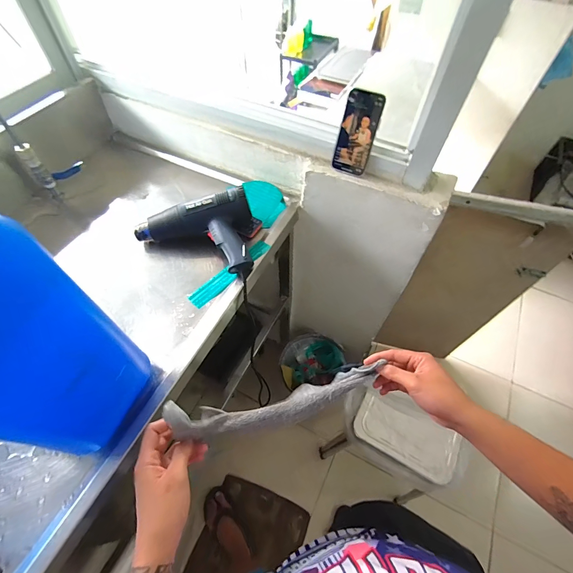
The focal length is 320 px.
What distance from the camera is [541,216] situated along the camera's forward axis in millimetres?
730

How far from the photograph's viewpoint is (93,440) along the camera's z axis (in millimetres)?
449

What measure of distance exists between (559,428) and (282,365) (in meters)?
1.08

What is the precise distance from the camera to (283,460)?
119.8 cm

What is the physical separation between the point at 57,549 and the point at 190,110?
814 millimetres

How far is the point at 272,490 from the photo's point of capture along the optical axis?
113.3cm

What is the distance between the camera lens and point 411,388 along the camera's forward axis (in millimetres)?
402

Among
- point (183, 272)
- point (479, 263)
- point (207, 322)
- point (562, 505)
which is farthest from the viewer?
point (479, 263)

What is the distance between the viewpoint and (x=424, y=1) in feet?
3.16

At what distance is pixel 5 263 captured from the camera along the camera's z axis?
26.7 centimetres

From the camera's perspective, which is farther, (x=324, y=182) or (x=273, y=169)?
(x=273, y=169)

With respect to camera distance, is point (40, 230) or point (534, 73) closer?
point (40, 230)

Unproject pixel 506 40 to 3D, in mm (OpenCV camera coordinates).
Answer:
(670, -751, 969)

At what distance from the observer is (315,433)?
1.25m

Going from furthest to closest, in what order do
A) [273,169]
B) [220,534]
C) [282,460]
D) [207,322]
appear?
[282,460]
[220,534]
[273,169]
[207,322]

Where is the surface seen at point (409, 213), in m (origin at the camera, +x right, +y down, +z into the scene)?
(0.243, -0.145, 0.628)

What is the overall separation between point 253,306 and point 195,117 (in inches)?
26.42

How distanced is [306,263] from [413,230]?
328 millimetres

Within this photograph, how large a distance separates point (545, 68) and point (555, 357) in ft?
3.60

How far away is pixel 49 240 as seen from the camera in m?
0.82

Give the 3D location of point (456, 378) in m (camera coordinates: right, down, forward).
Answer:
(0.719, 0.388, 1.341)

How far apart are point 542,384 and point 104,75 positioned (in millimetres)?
1825

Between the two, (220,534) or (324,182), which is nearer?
(324,182)
